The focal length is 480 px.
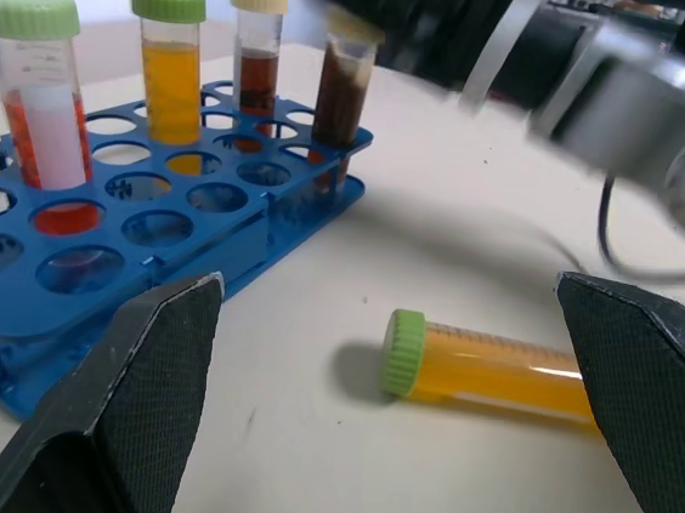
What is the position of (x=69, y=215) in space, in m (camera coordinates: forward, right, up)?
(0.208, -0.119, 0.018)

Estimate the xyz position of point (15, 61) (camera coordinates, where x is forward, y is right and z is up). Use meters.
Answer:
(0.177, -0.123, 0.073)

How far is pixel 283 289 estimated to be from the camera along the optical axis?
250 mm

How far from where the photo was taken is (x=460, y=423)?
0.195 metres

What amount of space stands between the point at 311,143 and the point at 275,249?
0.073m

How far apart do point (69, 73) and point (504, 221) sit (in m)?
0.275

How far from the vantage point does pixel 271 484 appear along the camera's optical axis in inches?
6.45

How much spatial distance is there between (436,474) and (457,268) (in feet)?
0.444

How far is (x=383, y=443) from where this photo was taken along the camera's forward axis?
0.183 meters

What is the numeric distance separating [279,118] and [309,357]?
175 mm

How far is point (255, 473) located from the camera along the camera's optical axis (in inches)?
6.55

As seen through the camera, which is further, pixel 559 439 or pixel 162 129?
pixel 162 129

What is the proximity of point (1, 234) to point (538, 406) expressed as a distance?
0.720 feet

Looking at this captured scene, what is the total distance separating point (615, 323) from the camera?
0.261 ft

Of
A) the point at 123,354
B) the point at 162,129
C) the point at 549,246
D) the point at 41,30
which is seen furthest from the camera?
the point at 549,246

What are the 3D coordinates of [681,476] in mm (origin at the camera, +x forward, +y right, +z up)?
(64, 46, -30)

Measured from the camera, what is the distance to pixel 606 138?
21.3cm

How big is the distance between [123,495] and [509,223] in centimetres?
31.8

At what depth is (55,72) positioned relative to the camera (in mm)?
186

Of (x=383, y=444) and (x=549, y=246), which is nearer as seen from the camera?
(x=383, y=444)

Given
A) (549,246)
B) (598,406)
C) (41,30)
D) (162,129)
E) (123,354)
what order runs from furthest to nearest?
(549,246), (162,129), (41,30), (598,406), (123,354)

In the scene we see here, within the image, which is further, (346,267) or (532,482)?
(346,267)

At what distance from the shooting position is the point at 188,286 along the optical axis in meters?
0.088
